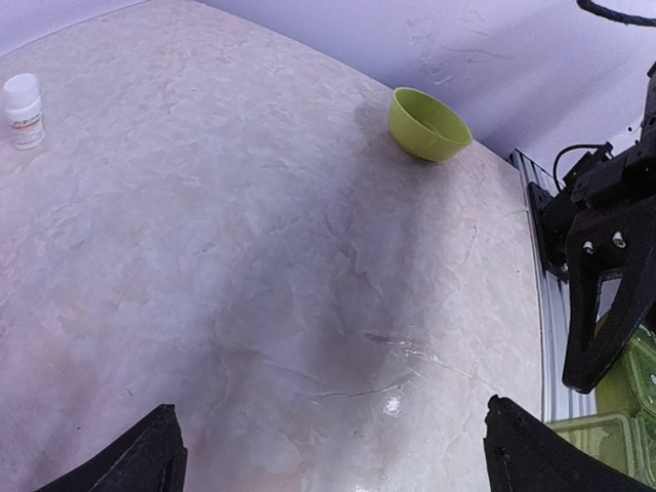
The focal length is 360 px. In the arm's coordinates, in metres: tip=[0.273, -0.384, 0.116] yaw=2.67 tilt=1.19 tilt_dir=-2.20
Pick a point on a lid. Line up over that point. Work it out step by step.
Lid: at (602, 436)
Where the gripper would land: (261, 461)
Gap right in the image ≈ 0.094 m
Gap up in the image ≈ -0.016 m (measured parallel to the ground, though from here the point appears above the landing spot)
Image right, in the arm's axes = (cos(yaw), sin(yaw)) = (cos(2.67), sin(2.67)) = (-0.891, 0.454)
Image up, in the arm's axes = (-sin(yaw), cos(yaw)) = (-0.454, -0.891)
Move = gap right · image right + gap up · image up = 0.094 · (-0.891, 0.454) + (-0.016) · (-0.454, -0.891) = (-0.076, 0.057) m
New position = tip + move = (0.273, -0.384) + (-0.076, 0.057) = (0.197, -0.327) m
Distance to move = √((-0.076)² + 0.057²) = 0.095 m
Lined up before the move (within 0.02 m)? 0.095 ≥ 0.02, so no
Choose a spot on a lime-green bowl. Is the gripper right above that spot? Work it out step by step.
Lime-green bowl: at (426, 130)
Where the gripper would land: (261, 461)
Gap right in the image ≈ 0.137 m
Gap up in the image ≈ 0.315 m
Image right, in the arm's axes = (cos(yaw), sin(yaw)) = (cos(2.67), sin(2.67)) = (-0.891, 0.454)
Image up, in the arm's axes = (-sin(yaw), cos(yaw)) = (-0.454, -0.891)
Move = gap right · image right + gap up · image up = 0.137 · (-0.891, 0.454) + 0.315 · (-0.454, -0.891) = (-0.265, -0.218) m
New position = tip + move = (0.273, -0.384) + (-0.265, -0.218) = (0.008, -0.602) m
Distance to move = √((-0.265)² + (-0.218)²) = 0.343 m
Lined up (within 0.02 m)? 0.343 ≥ 0.02, so no
